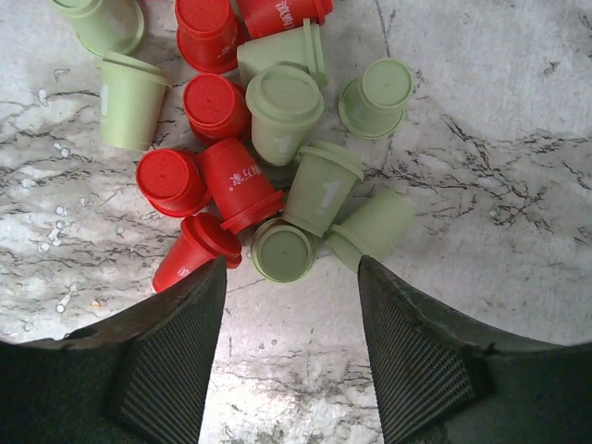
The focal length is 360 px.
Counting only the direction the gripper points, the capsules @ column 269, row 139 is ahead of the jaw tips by 6.2 centimeters.
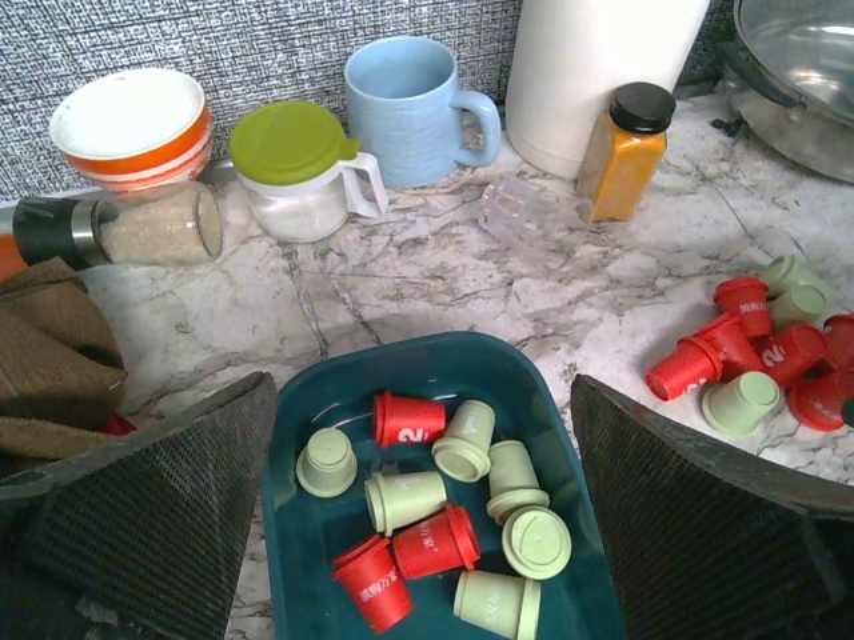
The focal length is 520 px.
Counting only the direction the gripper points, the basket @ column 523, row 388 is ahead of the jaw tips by 8.5 centimeters.
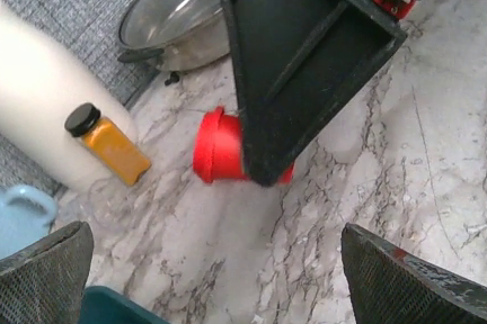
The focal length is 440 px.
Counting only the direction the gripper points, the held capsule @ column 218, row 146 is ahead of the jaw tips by 4.7 centimeters.
